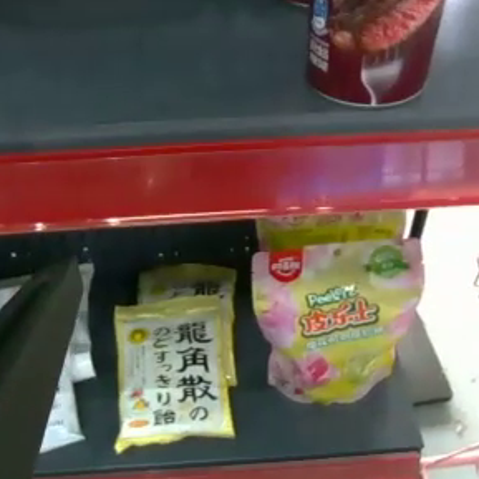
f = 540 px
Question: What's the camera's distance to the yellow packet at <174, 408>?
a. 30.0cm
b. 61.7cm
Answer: b

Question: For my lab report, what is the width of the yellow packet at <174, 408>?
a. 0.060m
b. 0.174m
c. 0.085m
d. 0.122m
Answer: d

